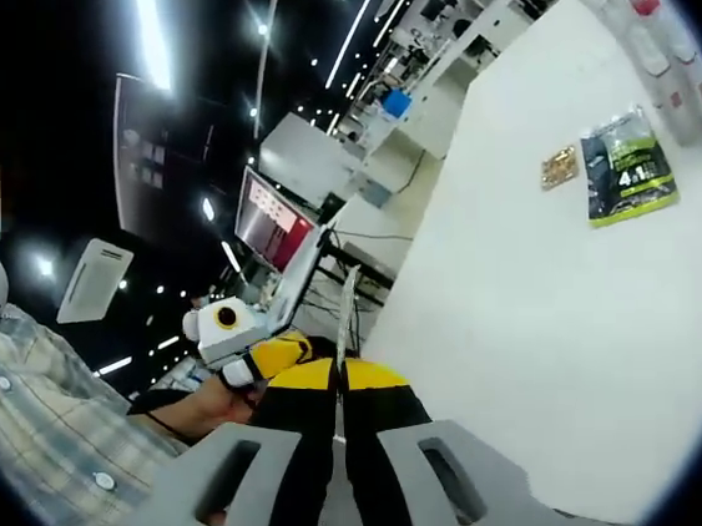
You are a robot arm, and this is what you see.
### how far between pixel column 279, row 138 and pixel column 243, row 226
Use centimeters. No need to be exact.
434 centimeters

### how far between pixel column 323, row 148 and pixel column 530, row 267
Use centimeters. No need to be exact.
479 centimeters

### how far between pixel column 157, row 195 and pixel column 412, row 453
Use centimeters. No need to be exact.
85 centimeters

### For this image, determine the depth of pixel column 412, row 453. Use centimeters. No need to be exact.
5 centimeters

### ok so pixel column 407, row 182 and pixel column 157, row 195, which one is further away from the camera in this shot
pixel column 407, row 182

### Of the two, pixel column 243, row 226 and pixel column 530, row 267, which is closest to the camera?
pixel column 530, row 267

